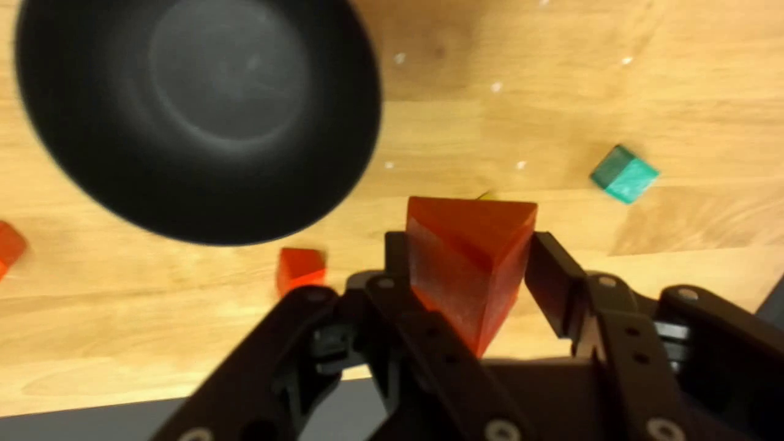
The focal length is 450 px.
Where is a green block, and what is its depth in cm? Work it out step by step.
Location: (625, 176)
Edges: (603, 160), (644, 191)
Size in the image = sqrt((644 - 603)^2 + (191 - 160)^2) = 51 px
True size: about 4.0 cm
Distance = focal length * true size / size in the image = 450 * 4.0 / 51 = 35.3 cm
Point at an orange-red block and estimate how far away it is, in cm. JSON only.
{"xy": [469, 234], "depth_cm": 14.4}
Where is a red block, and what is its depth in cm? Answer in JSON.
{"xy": [12, 241], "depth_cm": 31.3}
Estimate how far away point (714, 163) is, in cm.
38.8
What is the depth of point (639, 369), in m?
0.084
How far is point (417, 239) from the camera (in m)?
0.159
